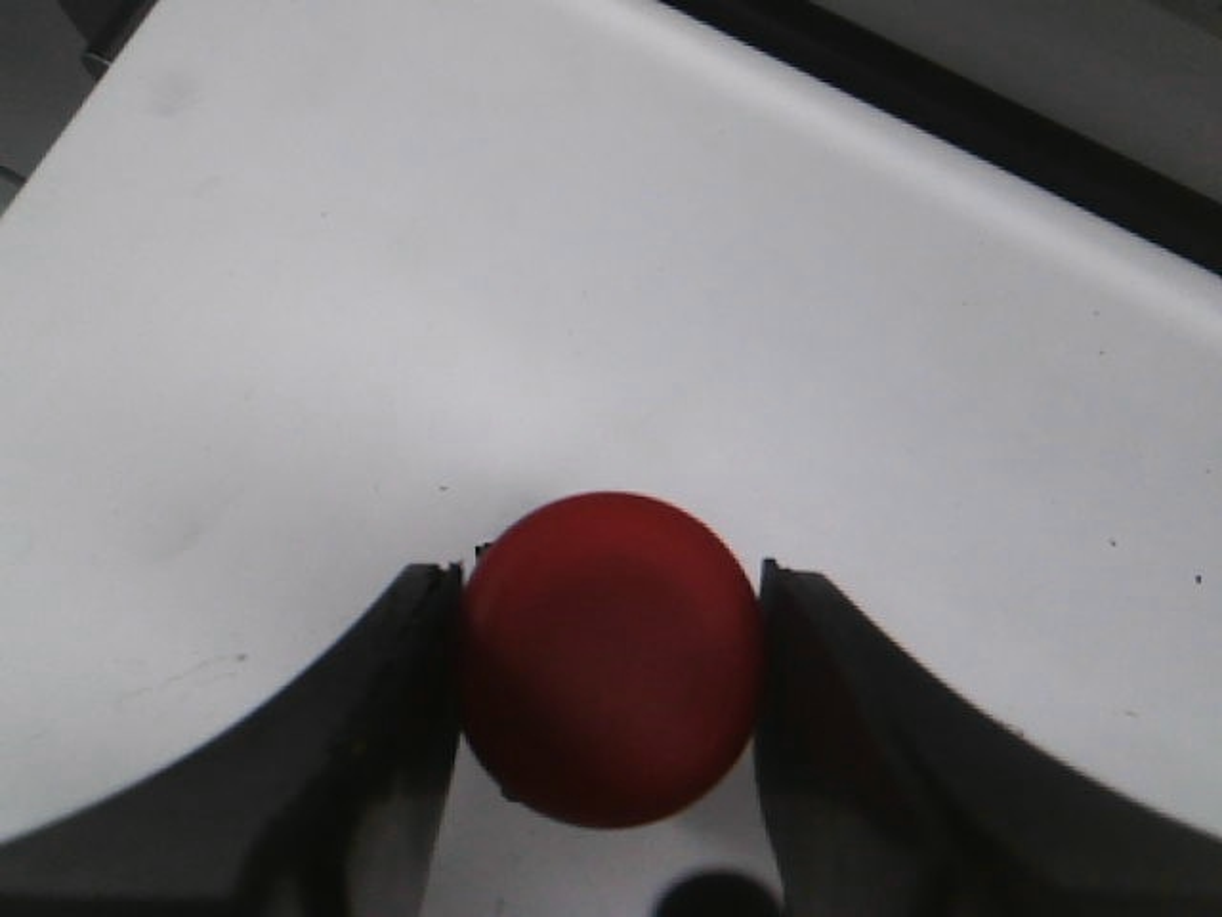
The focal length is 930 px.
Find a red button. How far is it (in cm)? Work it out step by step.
Location: (613, 635)
Endpoints: (611, 493), (611, 826)
Span in pixels = 826 - 493 = 333 px
Physical span: about 3.9 cm
Depth = focal length * physical span / span in pixels = 930 * 3.9 / 333 = 10.9 cm
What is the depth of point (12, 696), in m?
0.178
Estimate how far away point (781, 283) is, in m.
0.210
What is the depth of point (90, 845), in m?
0.063
